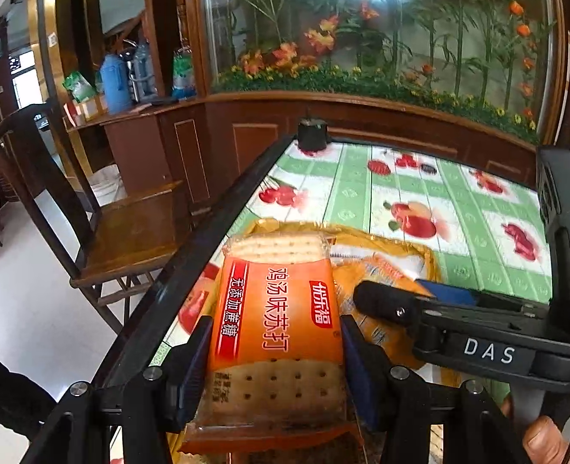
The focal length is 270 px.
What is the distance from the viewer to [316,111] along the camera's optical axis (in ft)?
3.611

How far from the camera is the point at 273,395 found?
0.083 m

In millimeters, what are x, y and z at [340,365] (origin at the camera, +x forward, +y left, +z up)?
(92, -22, -51)

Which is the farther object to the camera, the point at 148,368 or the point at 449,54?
the point at 449,54

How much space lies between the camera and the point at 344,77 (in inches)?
40.74

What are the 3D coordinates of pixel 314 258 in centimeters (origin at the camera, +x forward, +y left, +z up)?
(13.5, -1.5, -1.3)

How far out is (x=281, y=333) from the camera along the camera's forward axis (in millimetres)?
101

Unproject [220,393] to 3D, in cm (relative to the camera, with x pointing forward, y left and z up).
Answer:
(8.2, 2.3, -5.8)

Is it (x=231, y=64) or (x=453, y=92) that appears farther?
(x=231, y=64)

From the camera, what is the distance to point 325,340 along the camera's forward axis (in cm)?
9.9

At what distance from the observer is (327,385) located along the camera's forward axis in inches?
3.40

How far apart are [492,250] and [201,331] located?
0.374m

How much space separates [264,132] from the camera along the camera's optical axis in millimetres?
1215

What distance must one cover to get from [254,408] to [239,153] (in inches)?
52.58

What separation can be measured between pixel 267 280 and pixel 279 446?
73 millimetres

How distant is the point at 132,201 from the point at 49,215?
181.7cm

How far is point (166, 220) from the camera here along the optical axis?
2.626 feet

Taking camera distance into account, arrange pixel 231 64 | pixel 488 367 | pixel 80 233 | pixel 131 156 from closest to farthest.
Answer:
pixel 488 367
pixel 80 233
pixel 231 64
pixel 131 156

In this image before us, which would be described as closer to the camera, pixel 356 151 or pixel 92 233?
pixel 356 151

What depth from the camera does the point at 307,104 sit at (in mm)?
1091

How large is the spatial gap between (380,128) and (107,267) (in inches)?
46.32

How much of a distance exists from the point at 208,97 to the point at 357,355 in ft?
4.394

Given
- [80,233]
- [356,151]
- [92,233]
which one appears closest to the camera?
[356,151]
